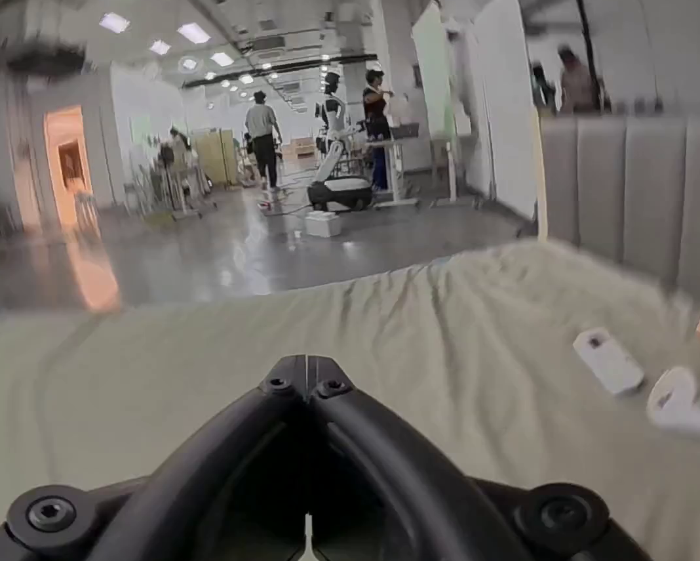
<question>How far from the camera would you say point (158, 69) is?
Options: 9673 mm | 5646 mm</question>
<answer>5646 mm</answer>
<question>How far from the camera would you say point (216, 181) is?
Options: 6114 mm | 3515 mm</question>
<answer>6114 mm</answer>
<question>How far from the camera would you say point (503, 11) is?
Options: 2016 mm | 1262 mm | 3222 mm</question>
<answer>2016 mm</answer>
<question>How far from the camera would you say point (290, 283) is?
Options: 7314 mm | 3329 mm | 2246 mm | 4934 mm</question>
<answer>2246 mm</answer>
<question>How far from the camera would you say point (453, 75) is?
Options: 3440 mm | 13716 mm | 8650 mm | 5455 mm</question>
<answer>3440 mm</answer>
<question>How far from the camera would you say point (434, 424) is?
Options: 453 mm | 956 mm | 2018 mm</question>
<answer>453 mm</answer>
